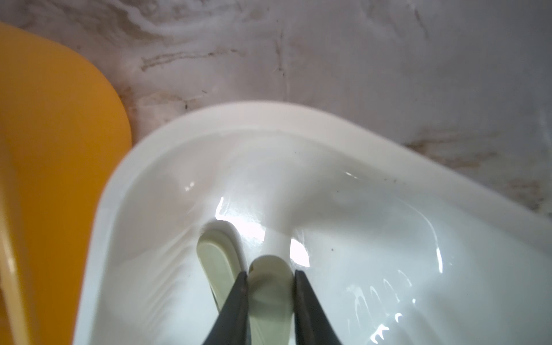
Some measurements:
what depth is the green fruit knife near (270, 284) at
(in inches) 3.3 inches from the camera.
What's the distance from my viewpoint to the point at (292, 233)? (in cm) Close to 11.7 centimeters.
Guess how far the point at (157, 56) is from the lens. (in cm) The point at (157, 56) sits about 10.3 centimeters away.
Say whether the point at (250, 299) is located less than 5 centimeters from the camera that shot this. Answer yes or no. No
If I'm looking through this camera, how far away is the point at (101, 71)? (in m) 0.108 meters.
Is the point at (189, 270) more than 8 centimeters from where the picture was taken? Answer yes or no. Yes
